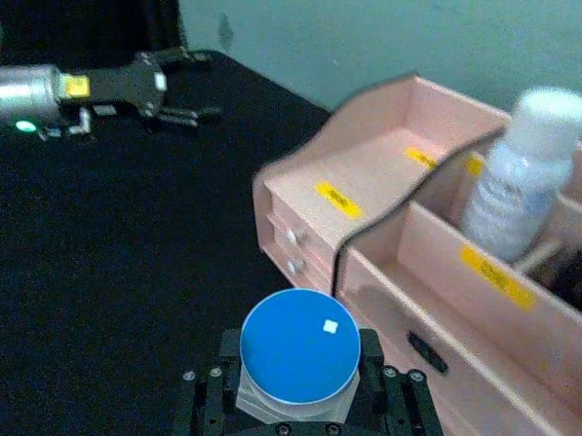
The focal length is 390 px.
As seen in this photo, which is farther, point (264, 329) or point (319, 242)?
point (319, 242)

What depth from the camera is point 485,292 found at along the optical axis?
9.76 inches

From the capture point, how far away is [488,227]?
0.804 feet

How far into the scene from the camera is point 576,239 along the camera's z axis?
0.812 feet

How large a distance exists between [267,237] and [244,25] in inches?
20.49

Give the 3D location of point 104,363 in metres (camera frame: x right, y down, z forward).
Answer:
(-0.148, 0.116, 0.299)

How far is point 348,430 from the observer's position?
0.100 m

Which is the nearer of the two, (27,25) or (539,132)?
(539,132)

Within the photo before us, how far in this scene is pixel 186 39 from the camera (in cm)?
96.4

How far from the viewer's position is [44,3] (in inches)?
30.82

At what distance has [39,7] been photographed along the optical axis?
0.782 meters

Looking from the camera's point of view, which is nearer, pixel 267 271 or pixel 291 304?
pixel 291 304

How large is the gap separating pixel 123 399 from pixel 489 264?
272 millimetres

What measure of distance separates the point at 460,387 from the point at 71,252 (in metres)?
0.370

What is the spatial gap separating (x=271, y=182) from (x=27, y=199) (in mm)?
325

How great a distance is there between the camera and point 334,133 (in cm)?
35.3

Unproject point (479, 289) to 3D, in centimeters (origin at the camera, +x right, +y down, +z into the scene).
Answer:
(12.3, 4.7, 25.2)

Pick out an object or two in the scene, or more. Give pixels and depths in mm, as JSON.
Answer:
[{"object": "blue lid", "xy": [299, 345], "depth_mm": 146}]
